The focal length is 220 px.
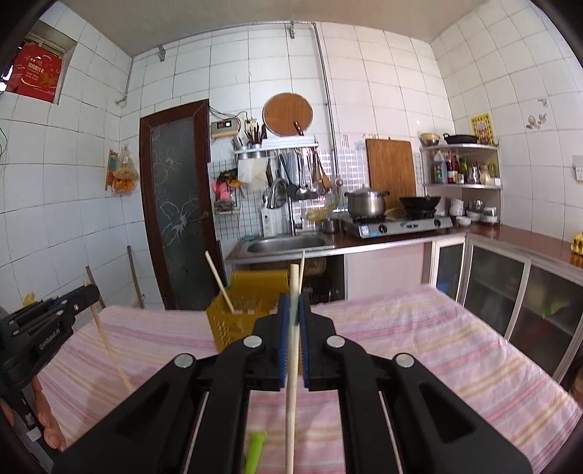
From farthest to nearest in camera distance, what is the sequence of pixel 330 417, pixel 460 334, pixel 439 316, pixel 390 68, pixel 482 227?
pixel 390 68 → pixel 482 227 → pixel 439 316 → pixel 460 334 → pixel 330 417

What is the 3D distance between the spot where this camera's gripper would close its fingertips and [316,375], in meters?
0.068

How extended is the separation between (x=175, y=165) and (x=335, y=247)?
1.356 metres

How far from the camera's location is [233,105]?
1460 mm

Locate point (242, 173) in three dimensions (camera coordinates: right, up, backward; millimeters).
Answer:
(-330, 430, -1405)

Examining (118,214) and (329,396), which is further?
(118,214)

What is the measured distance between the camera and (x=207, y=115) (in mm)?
1460

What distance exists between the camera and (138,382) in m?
0.282

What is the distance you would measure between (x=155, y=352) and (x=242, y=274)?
28.0cm

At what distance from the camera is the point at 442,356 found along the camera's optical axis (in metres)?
0.294

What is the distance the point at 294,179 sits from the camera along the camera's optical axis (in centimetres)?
152.3

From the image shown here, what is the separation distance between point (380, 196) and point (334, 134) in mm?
650

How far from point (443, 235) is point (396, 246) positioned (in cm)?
34.8

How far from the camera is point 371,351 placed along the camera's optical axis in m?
0.363

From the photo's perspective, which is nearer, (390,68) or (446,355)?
(446,355)

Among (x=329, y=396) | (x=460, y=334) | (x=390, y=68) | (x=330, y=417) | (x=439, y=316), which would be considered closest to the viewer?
(x=330, y=417)

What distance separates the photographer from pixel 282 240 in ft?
4.686

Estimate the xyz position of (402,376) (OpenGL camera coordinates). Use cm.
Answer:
(3.4, -4.2, -5.4)

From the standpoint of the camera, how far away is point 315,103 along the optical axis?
1501 mm

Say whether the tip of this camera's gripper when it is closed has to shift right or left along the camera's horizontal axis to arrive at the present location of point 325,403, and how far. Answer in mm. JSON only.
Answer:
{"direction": "right", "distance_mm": 48}

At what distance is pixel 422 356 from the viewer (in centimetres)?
31.4

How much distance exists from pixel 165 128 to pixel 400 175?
197.7 cm

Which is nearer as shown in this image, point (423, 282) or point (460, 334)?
point (460, 334)

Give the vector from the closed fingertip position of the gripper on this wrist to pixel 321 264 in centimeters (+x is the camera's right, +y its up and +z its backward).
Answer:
(16.2, -10.1, -110.5)

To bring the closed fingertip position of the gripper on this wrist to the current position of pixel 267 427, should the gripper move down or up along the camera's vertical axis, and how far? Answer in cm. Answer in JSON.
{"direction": "down", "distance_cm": 22.3}

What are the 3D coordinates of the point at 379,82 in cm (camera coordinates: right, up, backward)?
(75.8, 136.0, -149.8)

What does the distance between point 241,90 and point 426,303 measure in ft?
5.869
